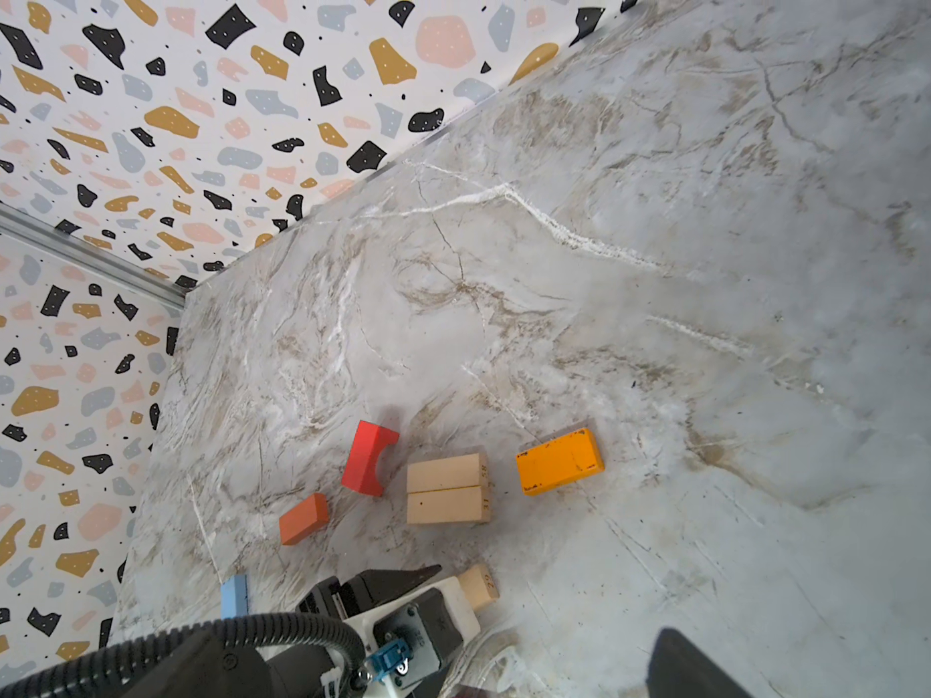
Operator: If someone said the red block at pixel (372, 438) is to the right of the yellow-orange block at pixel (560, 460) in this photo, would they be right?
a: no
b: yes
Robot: a
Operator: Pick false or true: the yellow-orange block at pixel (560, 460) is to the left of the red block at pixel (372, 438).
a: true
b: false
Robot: b
